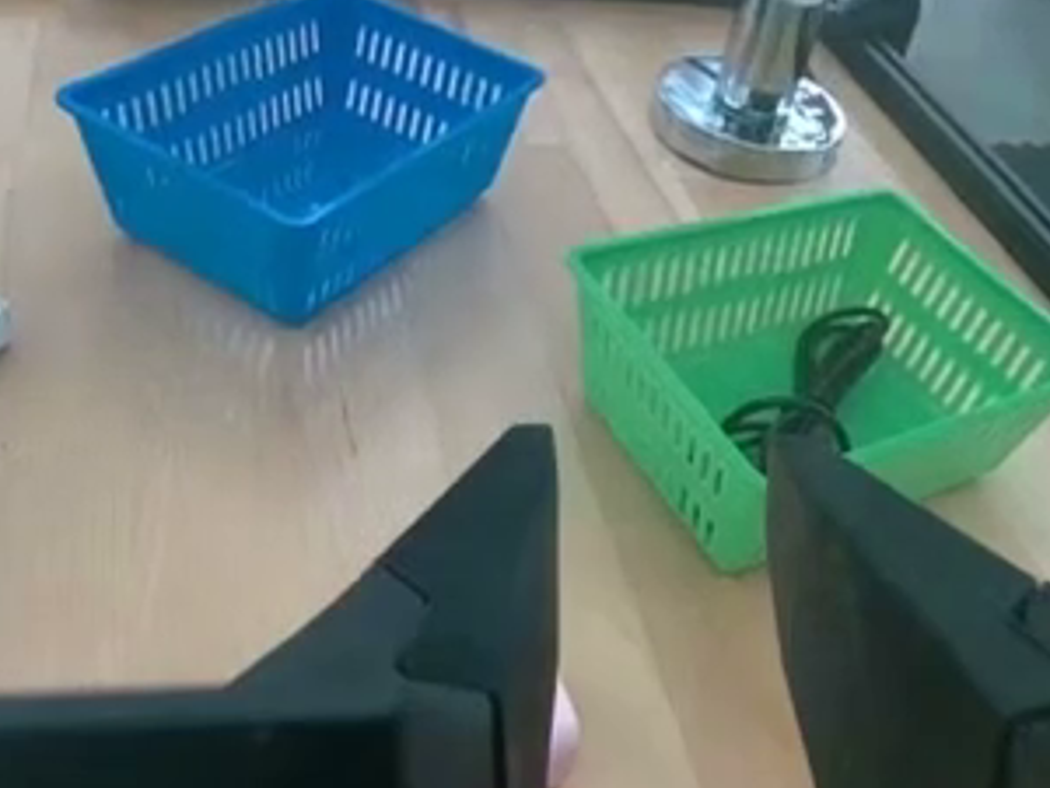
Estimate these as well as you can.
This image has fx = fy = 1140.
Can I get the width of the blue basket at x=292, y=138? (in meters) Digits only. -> 0.169
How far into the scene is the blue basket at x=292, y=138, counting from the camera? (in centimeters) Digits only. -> 49.1
